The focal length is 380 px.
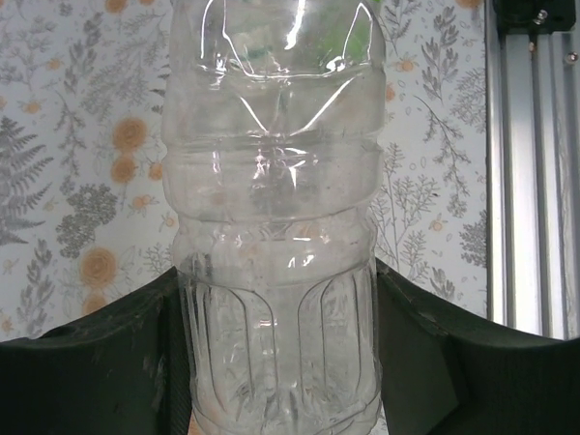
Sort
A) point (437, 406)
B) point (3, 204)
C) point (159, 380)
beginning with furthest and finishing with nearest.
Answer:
point (3, 204)
point (159, 380)
point (437, 406)

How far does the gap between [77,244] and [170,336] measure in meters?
0.348

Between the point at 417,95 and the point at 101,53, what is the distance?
1.184ft

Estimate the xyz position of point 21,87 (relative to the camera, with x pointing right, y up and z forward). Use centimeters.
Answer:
(-31.9, 15.5, 43.8)

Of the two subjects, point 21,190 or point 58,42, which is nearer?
point 21,190

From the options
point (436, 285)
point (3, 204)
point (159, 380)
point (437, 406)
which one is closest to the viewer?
point (437, 406)

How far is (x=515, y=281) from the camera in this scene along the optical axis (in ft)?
1.126

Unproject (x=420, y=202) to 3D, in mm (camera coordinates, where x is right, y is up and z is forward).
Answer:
(125, 14, 365)

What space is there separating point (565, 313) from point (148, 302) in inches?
14.65

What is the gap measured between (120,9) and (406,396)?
1.689 ft

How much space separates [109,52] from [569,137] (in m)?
0.499

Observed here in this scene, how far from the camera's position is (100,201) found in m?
0.399

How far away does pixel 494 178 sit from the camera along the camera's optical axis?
363 millimetres

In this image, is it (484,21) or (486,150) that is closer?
(486,150)

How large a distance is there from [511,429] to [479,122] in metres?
0.377

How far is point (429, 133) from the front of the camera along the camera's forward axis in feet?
1.238

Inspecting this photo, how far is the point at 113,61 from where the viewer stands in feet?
1.417

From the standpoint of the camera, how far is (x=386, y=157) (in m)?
0.377

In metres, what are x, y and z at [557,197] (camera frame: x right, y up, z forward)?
(0.249, 0.018, 0.354)

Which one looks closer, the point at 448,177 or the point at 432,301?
the point at 432,301

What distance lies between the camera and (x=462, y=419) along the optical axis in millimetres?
66

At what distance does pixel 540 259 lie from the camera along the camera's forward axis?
34.5cm

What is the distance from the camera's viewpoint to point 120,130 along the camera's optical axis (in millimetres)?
414
